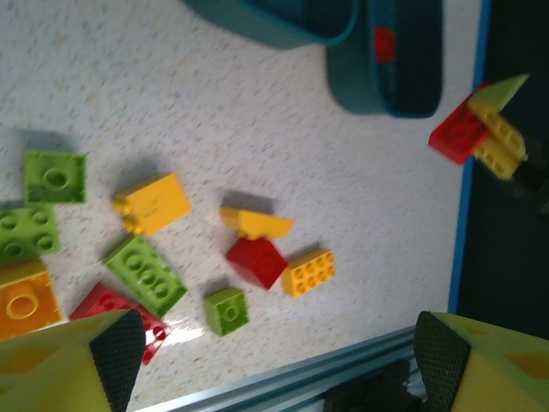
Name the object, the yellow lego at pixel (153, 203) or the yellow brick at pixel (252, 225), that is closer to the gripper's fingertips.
The yellow lego
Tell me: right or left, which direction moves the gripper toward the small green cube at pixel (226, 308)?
Left
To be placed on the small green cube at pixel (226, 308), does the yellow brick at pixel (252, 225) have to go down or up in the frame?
Down
